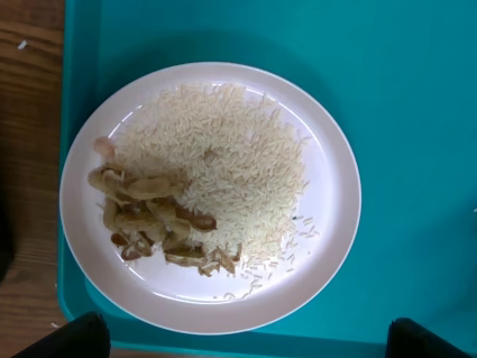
Does the teal plastic tray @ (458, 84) appear on the left or right relative to the tool tip?
right
Sideways move to line up with the round white plate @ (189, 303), please. Use inches.
left by 1.7
Using the camera on my hand, how far up or down is the teal plastic tray from where I point, in inches?
up by 1.5
How much does the wrist need to advance for the fingertips to be even with the teal plastic tray, in inches? Digits only.
6.6
